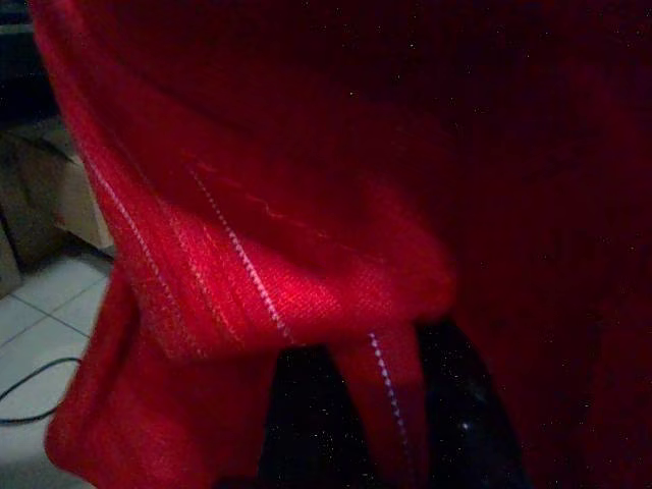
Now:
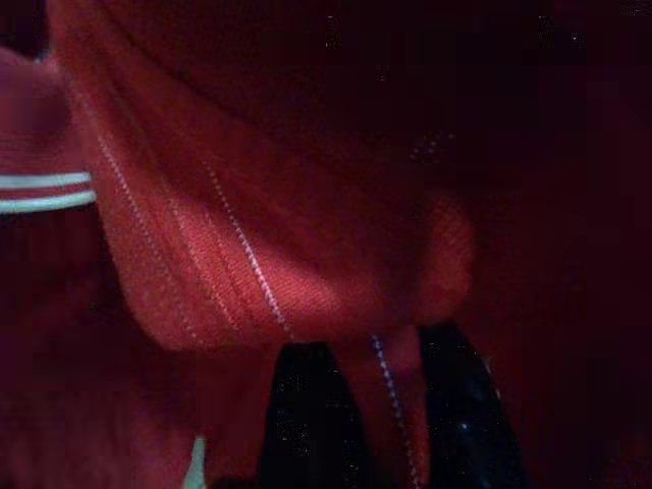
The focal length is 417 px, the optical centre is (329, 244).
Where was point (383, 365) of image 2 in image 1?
moved
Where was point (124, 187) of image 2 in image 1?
moved
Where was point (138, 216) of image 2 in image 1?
moved
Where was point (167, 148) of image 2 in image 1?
moved
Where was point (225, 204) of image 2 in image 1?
moved
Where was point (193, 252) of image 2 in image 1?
moved
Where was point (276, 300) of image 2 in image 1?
moved
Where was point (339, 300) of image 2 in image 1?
moved
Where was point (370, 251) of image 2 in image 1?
moved
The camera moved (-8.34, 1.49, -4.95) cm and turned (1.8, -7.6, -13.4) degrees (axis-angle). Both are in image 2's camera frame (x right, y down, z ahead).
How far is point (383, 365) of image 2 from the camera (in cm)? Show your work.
Match in image 1: it moved, so can't triangulate
Depth by eye ≈ 6.5 cm
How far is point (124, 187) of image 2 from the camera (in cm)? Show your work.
Match in image 1: it moved, so can't triangulate
Depth by eye ≈ 7.3 cm
